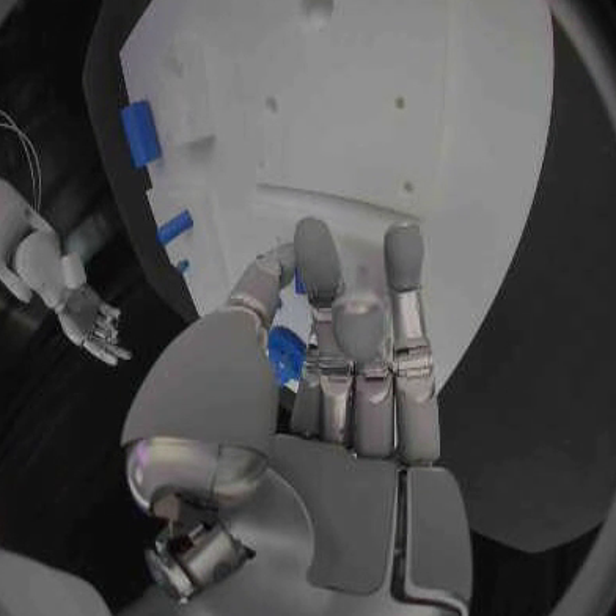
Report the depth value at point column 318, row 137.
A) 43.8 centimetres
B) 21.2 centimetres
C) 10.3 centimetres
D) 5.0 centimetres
C) 10.3 centimetres

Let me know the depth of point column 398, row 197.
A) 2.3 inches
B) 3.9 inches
B) 3.9 inches

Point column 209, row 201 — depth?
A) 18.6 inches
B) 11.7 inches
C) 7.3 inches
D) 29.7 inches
C) 7.3 inches

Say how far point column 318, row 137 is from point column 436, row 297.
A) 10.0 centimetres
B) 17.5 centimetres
A) 10.0 centimetres

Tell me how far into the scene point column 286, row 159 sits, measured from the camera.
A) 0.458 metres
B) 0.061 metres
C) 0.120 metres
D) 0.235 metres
C) 0.120 metres

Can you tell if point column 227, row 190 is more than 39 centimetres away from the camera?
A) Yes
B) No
B) No

